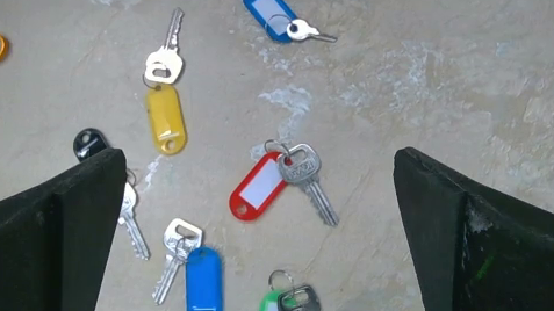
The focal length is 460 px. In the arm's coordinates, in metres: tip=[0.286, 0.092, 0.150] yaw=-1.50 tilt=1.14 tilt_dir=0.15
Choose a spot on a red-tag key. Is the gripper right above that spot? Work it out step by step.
Red-tag key: pixel (260, 187)
Spot straight below the gripper: (299, 187)
Offset right in the picture ≈ -0.024 m
Offset up in the picture ≈ 0.001 m
Picture right, in the arm's axes = (cos(yaw), sin(yaw)) = (cos(-1.50), sin(-1.50)) = (0.071, -0.997)
Picture up, in the arm's axes = (-sin(yaw), cos(yaw)) = (0.997, 0.071)
Move = offset right × picture right + offset up × picture up = -0.024 × (0.071, -0.997) + 0.001 × (0.997, 0.071) = (-0.001, 0.024) m
Goal = tip + move = (0.286, 0.092) + (-0.001, 0.024) = (0.285, 0.116) m
Distance to move = √((-0.001)² + 0.024²) = 0.024 m
Lined up (within 0.02 m)? 0.024 ≥ 0.02, so no
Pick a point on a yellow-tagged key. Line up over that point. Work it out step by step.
Yellow-tagged key: pixel (163, 100)
Spot straight below the gripper: (299, 187)
Offset right in the picture ≈ -0.089 m
Offset up in the picture ≈ 0.058 m
Picture right, in the arm's axes = (cos(yaw), sin(yaw)) = (cos(-1.50), sin(-1.50)) = (0.071, -0.997)
Picture up, in the arm's axes = (-sin(yaw), cos(yaw)) = (0.997, 0.071)
Move = offset right × picture right + offset up × picture up = -0.089 × (0.071, -0.997) + 0.058 × (0.997, 0.071) = (0.052, 0.093) m
Goal = tip + move = (0.286, 0.092) + (0.052, 0.093) = (0.338, 0.185) m
Distance to move = √(0.052² + 0.093²) = 0.107 m
Lined up before moving (within 0.02 m)? 0.107 ≥ 0.02, so no
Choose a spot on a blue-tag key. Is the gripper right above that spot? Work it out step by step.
Blue-tag key: pixel (203, 272)
Spot straight below the gripper: (299, 187)
Offset right in the picture ≈ -0.059 m
Offset up in the picture ≈ -0.050 m
Picture right, in the arm's axes = (cos(yaw), sin(yaw)) = (cos(-1.50), sin(-1.50)) = (0.071, -0.997)
Picture up, in the arm's axes = (-sin(yaw), cos(yaw)) = (0.997, 0.071)
Move = offset right × picture right + offset up × picture up = -0.059 × (0.071, -0.997) + (-0.050) × (0.997, 0.071) = (-0.054, 0.055) m
Goal = tip + move = (0.286, 0.092) + (-0.054, 0.055) = (0.232, 0.147) m
Distance to move = √((-0.054)² + 0.055²) = 0.077 m
Lined up (within 0.02 m)? 0.077 ≥ 0.02, so no
